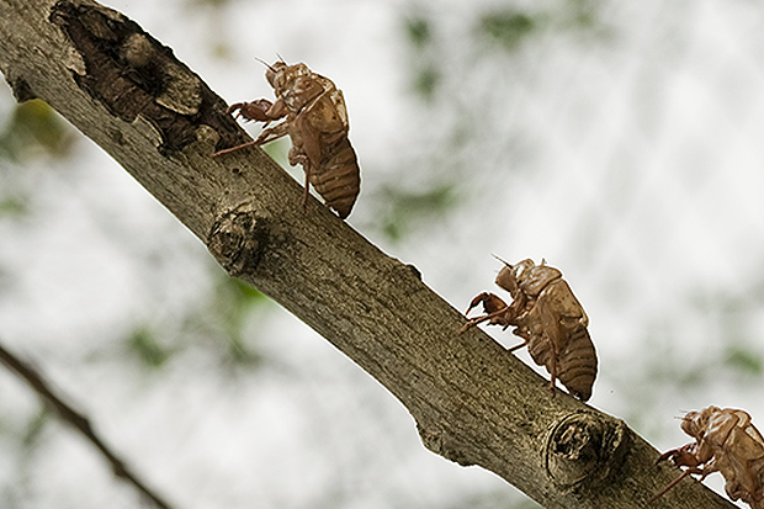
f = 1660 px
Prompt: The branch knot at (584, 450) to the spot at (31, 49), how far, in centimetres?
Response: 13.2 centimetres.

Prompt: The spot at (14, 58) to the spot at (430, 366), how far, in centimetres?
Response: 10.2 centimetres.

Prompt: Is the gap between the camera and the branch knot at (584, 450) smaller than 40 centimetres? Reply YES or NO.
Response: YES.

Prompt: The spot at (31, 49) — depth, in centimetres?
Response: 32.1 centimetres.

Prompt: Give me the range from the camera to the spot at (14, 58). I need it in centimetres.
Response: 32.4 centimetres.

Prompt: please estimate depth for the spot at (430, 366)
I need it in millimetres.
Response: 318 millimetres.

